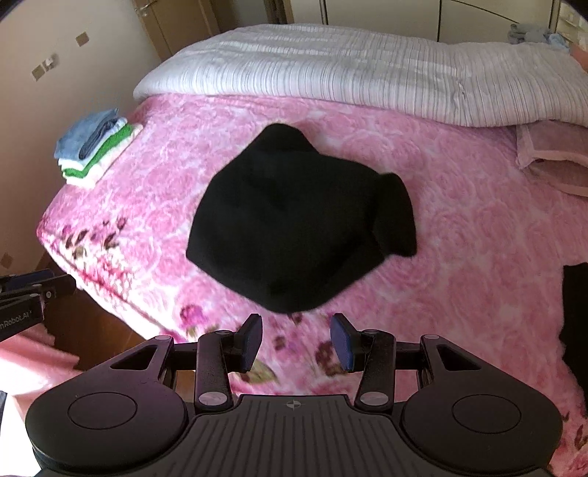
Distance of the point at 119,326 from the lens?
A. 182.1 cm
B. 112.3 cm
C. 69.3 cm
B. 112.3 cm
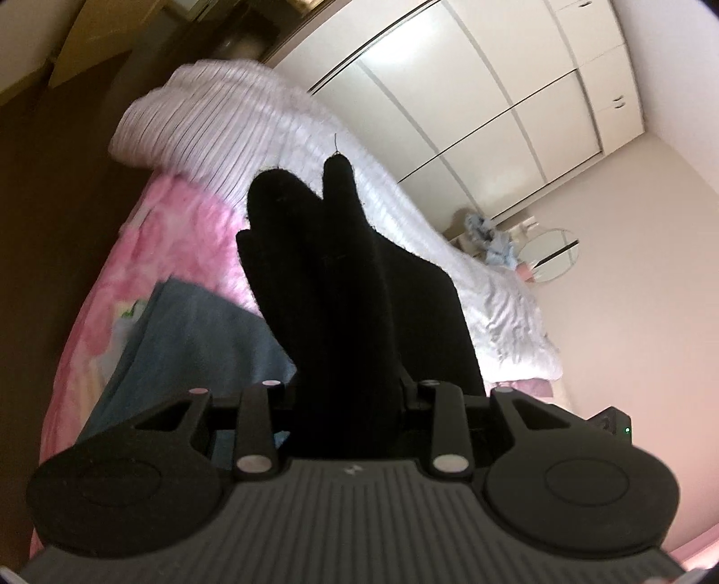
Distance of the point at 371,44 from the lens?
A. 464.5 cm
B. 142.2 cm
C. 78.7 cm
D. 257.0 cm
B. 142.2 cm
